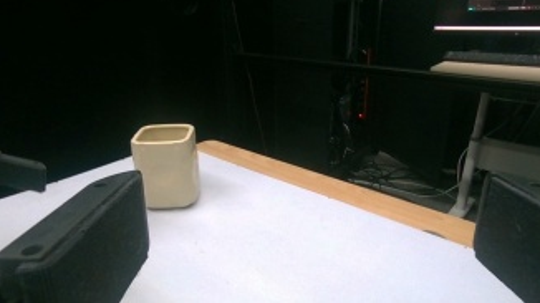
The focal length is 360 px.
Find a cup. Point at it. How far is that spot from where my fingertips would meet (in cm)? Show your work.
Where the fingertips would meet: at (298, 181), depth ~ 11.2 cm
Cup: at (166, 164), depth ~ 50.0 cm
Forward = object depth - fingertip depth = 50.0 - 11.2 = 38.8 cm
Right of the fingertips ~ -15.2 cm
Down from the fingertips ~ 0.0 cm
Straight-line distance = sqrt(forward**2 + right**2 + down**2) = sqrt(38.8**2 + (-15.2)**2 + 0.0**2) = 41.7 cm
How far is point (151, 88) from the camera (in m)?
1.475
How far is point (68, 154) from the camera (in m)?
1.280
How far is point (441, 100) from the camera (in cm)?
176.8
